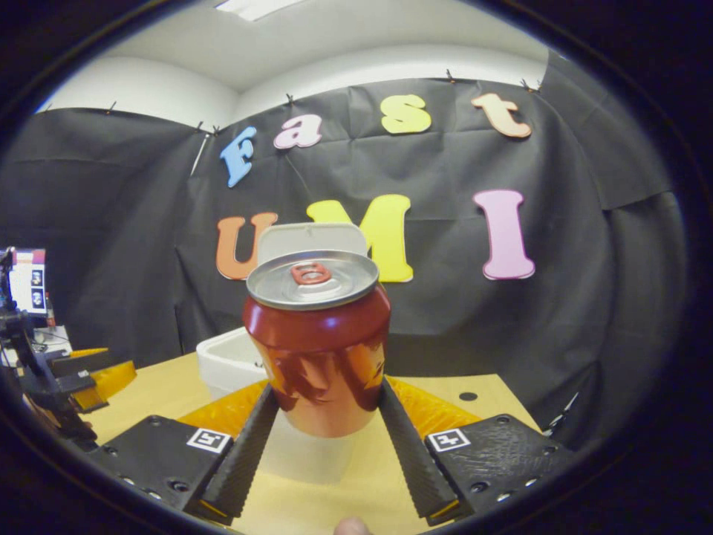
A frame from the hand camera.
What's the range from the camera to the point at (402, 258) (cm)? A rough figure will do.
Roughly 69 centimetres from the viewpoint.
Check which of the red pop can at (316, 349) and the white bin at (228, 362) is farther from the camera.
I think the white bin.
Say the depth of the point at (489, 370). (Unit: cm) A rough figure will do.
It's roughly 61 centimetres from the lens.
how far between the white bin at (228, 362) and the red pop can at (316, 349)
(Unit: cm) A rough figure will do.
Estimated: 18 centimetres.
